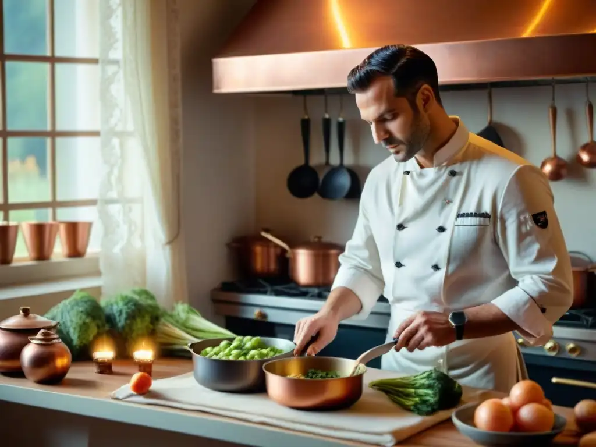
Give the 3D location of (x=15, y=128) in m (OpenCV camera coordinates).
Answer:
(-1.09, -0.36, 3.37)

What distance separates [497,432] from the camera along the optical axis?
5.74 feet

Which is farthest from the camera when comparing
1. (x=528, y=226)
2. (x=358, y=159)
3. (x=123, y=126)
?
(x=358, y=159)

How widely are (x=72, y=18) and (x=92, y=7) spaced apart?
0.30 feet

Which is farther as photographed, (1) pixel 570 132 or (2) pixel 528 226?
(1) pixel 570 132

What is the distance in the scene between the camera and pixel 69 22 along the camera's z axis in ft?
11.6

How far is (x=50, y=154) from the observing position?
11.5 feet

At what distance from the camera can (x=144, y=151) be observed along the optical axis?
3.41m

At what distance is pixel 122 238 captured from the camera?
11.2 ft

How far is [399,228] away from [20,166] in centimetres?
163

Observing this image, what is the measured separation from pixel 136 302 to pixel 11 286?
2.42ft

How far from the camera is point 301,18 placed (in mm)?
3557

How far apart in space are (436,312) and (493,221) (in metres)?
0.32

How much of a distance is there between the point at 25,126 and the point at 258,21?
3.49 feet

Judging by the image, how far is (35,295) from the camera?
3.13 meters

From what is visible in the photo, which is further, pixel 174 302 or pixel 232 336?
pixel 174 302

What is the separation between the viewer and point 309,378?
6.66 feet

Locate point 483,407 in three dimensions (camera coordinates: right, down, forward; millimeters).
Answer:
(383, 379, 1799)

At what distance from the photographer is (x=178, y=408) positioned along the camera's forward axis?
6.94 ft

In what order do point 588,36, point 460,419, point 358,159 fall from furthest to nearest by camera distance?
1. point 358,159
2. point 588,36
3. point 460,419

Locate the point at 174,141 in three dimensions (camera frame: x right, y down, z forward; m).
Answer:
(-0.50, -0.33, 3.54)

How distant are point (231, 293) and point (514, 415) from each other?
2.13 metres

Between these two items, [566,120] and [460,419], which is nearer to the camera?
[460,419]
